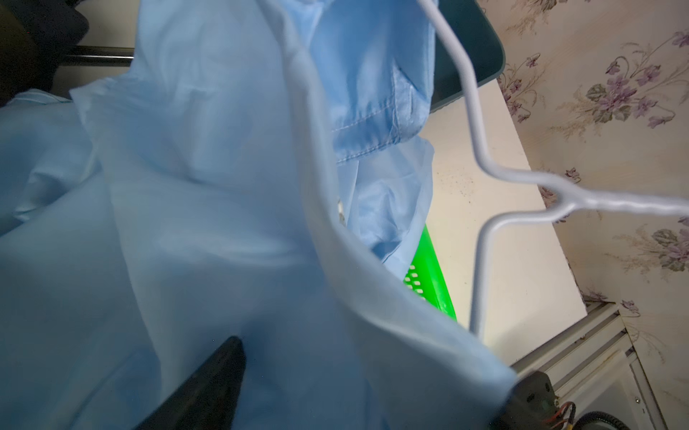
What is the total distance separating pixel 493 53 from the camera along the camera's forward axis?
0.377 metres

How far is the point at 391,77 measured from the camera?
103 millimetres

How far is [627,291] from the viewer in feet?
1.364

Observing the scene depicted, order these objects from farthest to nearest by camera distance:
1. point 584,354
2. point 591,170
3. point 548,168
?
point 548,168, point 591,170, point 584,354

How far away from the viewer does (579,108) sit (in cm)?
42.1

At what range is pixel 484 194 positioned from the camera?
38.9 cm

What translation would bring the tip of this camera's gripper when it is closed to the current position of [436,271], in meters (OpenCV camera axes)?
(0.087, 0.000, 0.125)

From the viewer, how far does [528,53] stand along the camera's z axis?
1.539 feet

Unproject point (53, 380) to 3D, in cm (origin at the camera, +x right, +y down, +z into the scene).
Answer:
(-11.7, 6.5, 9.8)

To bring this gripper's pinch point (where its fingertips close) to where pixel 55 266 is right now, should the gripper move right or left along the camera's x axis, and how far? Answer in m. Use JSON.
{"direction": "left", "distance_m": 0.131}

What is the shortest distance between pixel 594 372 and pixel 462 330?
0.533 meters

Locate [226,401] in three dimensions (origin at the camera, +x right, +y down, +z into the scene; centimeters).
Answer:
(-3.7, 5.8, 7.9)

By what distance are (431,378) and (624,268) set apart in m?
0.578

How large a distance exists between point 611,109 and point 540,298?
30.5 cm

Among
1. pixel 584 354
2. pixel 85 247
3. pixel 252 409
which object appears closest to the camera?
pixel 252 409

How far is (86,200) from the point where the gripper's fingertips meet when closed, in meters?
0.139

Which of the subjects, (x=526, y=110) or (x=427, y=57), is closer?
(x=427, y=57)

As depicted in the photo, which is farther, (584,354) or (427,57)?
(584,354)

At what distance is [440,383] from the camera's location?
65mm

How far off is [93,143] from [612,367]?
2.280 feet

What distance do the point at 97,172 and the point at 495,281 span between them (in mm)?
444

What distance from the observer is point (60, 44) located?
174 millimetres

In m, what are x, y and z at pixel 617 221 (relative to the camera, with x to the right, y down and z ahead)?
(0.469, 0.015, 0.409)

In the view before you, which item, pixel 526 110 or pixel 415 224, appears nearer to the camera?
pixel 415 224

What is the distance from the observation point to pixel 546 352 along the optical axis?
364 mm

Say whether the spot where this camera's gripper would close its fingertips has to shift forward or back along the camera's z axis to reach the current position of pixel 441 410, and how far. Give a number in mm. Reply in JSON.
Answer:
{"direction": "back", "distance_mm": 29}

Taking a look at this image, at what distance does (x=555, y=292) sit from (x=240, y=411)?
497 millimetres
